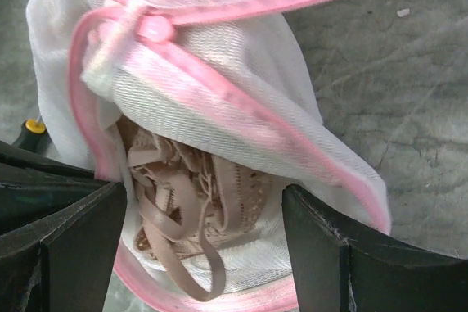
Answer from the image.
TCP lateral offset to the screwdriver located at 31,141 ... 14.0 centimetres left
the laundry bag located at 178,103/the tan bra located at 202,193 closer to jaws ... the tan bra
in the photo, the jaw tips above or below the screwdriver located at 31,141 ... below
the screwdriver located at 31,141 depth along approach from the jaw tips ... 9.9 centimetres
